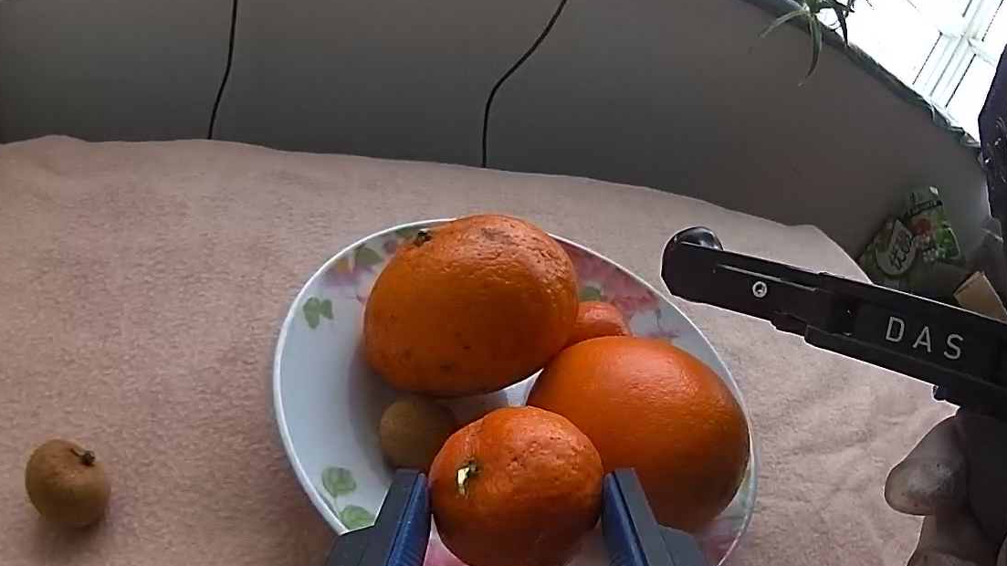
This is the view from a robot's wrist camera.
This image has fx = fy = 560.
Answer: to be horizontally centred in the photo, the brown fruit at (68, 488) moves right.
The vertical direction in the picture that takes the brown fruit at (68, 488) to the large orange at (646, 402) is up.
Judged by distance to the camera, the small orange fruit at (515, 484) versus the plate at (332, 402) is closer.
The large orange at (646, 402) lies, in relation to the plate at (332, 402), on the right side of it in the image.
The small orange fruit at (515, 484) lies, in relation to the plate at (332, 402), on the right side of it in the image.
